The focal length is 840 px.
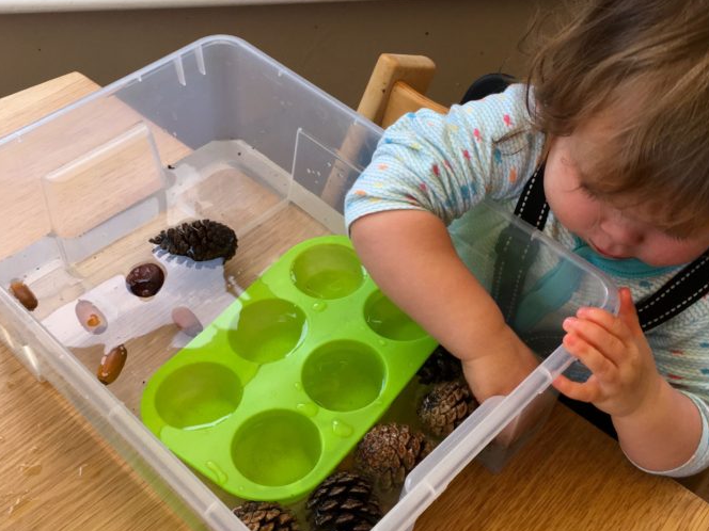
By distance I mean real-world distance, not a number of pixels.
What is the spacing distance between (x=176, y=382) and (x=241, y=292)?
0.10 metres

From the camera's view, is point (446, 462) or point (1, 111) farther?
point (1, 111)

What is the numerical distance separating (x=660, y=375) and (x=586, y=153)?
0.51 ft

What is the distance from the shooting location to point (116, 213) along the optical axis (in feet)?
2.45

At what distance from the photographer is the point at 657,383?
0.53 m

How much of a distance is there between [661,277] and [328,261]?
268 mm

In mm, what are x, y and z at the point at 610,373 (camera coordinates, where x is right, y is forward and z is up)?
(151, 497, -64)

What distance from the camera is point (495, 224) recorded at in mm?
626

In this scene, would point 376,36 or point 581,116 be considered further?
point 376,36

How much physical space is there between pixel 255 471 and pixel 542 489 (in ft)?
0.62

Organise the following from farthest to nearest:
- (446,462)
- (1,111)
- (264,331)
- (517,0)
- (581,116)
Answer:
1. (517,0)
2. (1,111)
3. (264,331)
4. (581,116)
5. (446,462)

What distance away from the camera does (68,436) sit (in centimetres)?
56

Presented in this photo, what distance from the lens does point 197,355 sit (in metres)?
0.63

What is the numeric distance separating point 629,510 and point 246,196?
16.5 inches

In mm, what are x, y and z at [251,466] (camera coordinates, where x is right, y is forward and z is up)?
(-69, 578, -136)

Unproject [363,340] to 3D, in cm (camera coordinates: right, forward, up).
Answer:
(1, 63, -6)

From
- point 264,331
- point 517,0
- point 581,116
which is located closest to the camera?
point 581,116

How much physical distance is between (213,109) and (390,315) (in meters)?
0.27

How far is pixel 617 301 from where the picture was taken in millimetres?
542

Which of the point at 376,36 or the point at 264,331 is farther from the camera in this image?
the point at 376,36

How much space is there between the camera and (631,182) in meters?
0.51

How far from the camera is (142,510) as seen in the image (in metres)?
0.53

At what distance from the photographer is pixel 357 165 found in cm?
71
